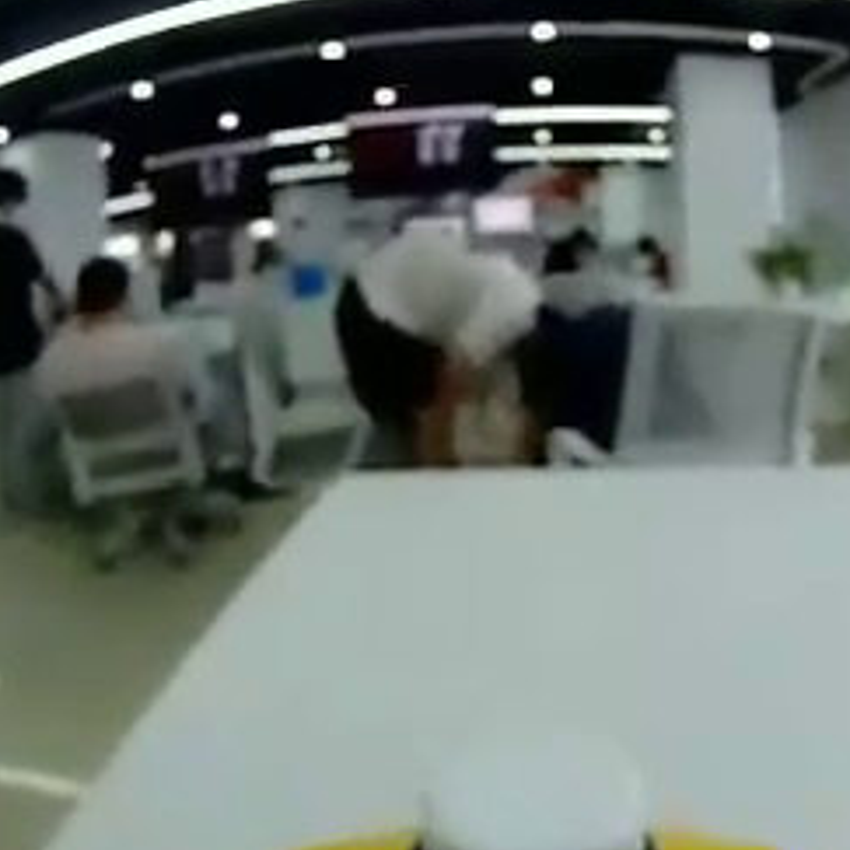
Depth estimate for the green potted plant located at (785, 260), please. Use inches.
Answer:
~122.9 inches
